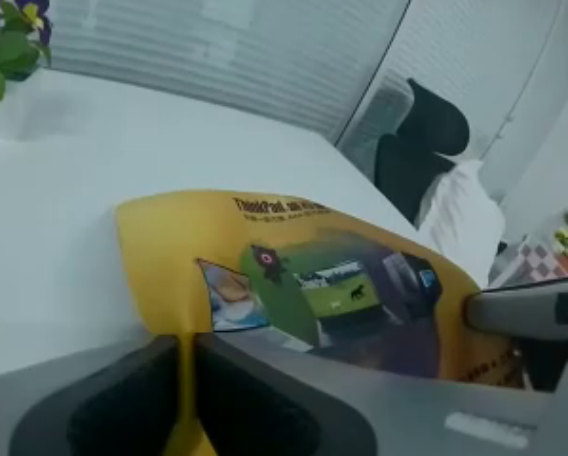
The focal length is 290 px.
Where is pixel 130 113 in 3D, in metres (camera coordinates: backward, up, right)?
(-0.326, 0.156, -0.201)

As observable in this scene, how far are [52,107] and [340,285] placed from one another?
1.185ft

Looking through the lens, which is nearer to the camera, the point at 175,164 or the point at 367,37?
the point at 175,164

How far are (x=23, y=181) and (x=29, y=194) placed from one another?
18mm

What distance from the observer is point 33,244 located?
0.138m

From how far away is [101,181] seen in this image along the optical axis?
211mm

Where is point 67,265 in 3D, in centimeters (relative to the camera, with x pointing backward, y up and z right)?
(-14.6, -2.7, -13.2)

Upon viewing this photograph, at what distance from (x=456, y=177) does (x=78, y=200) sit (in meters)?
0.824

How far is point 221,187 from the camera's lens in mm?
299

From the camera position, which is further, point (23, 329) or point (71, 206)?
point (71, 206)

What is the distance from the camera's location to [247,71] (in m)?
0.545

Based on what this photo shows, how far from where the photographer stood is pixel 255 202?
0.226m

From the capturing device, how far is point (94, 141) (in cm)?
24.4

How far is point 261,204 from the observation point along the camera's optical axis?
0.227 meters

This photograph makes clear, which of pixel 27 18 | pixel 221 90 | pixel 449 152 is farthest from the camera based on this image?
pixel 449 152

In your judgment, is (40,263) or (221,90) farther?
(221,90)

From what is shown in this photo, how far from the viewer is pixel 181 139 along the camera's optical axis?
33.4 centimetres

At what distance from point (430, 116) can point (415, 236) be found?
1.532ft

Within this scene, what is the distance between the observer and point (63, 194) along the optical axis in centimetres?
17.8

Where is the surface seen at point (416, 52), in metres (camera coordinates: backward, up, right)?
(-0.744, 0.475, 0.406)

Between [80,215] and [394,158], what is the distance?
69.4 cm

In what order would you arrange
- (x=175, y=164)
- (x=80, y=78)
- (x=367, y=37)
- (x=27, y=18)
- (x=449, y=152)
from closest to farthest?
(x=27, y=18)
(x=175, y=164)
(x=80, y=78)
(x=367, y=37)
(x=449, y=152)

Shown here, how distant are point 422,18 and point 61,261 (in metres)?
0.946
